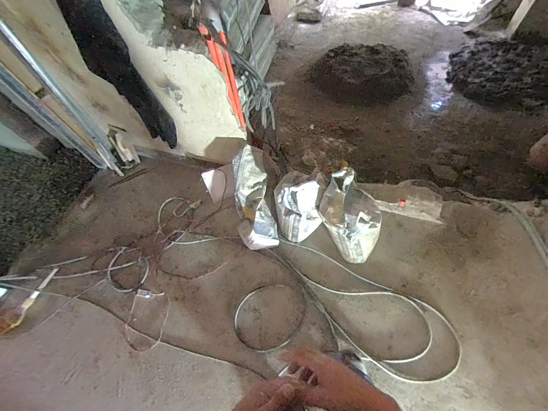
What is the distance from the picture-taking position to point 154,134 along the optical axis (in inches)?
61.06

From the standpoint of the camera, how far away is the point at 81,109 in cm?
163.0

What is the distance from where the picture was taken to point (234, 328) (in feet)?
4.34

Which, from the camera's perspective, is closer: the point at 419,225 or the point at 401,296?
the point at 401,296

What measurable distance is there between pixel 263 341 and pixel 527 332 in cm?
127.2

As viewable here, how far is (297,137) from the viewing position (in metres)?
2.51

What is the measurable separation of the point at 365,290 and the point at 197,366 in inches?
37.01

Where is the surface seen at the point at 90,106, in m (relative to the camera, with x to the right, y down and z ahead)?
(-1.201, -0.644, 1.656)

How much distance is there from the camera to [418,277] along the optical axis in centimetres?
136.9

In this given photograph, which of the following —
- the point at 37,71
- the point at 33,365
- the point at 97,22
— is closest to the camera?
the point at 97,22

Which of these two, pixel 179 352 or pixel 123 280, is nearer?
pixel 179 352

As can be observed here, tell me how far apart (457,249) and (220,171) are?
1.47m

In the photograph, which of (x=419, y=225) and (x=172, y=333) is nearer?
(x=172, y=333)

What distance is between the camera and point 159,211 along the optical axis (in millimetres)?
1657

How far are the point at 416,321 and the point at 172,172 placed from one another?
171.7 centimetres

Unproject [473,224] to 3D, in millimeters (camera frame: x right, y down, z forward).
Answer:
(1161, 109, 1474)

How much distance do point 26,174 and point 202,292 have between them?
1496 mm

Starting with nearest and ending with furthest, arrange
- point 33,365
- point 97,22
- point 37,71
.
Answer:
point 97,22 < point 33,365 < point 37,71

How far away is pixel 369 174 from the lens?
246.0cm

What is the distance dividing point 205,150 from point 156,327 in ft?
3.44

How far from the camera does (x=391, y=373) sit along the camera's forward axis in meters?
1.17

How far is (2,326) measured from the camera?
4.310 ft

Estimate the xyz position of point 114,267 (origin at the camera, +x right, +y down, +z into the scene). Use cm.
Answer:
(-91.2, 35.5, 145.0)
